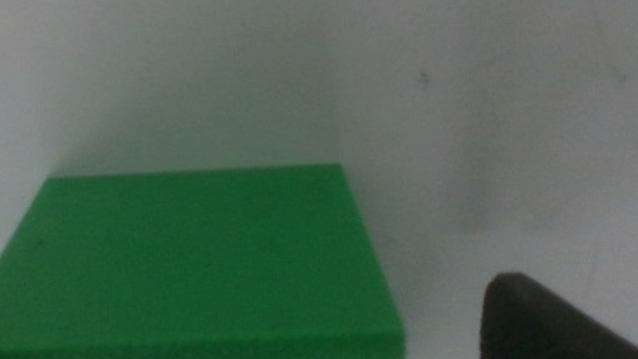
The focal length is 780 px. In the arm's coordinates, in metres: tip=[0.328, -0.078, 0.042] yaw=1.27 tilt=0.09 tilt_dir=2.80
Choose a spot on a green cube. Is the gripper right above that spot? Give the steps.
Green cube: at (191, 302)
Going straight down, the gripper lands at: (254, 285)
Offset right in the picture ~ -0.009 m
Offset up in the picture ~ 0.018 m (measured parallel to the ground, though from here the point appears below the landing spot)
Picture right, in the arm's axes = (cos(yaw), sin(yaw)) = (cos(1.27), sin(1.27)) = (0.296, 0.955)
Picture up, in the arm's axes = (-sin(yaw), cos(yaw)) = (-0.955, 0.296)
Move = offset right * picture right + offset up * picture up = -0.009 * (0.296, 0.955) + 0.018 * (-0.955, 0.296) = (-0.020, -0.003) m
Target = tip + move = (0.328, -0.078) + (-0.020, -0.003) = (0.308, -0.081) m
Distance to move = sqrt((-0.020)**2 + (-0.003)**2) = 0.02022 m
Lined up (within 0.02 m)? 0.02022 >= 0.02, so no
